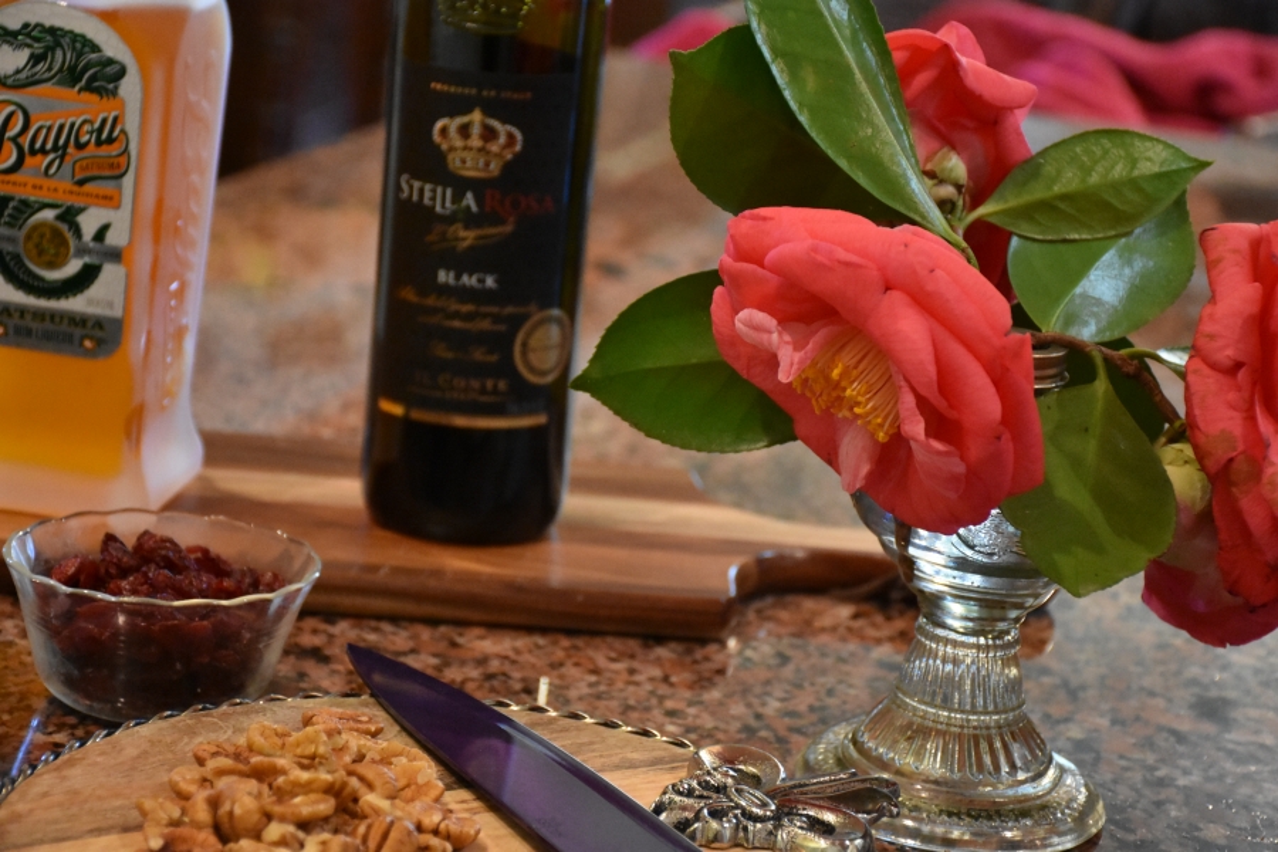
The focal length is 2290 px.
Can you estimate how far the pink camellia flower at column 883, row 361 is from the green leaf at column 1095, row 494?
2.9 inches
Need to know how long the pink camellia flower at column 883, row 361 is before moving on.
3.8 inches
Please tell me the depth of the pink camellia flower at column 883, row 361 as seen from the camera.
22.4 inches
Does the green leaf at column 1095, row 494 surpass 2.8 inches in width? (Y/N)
N
How long does the wine bottle label at column 477, row 249 measure from end to end?
4.8 inches
Out of the green leaf at column 1095, row 494 and the wine bottle label at column 477, row 249, which one is the farther away?
the wine bottle label
Report the depth value at the flower stem at column 1119, row 365.
24.0 inches
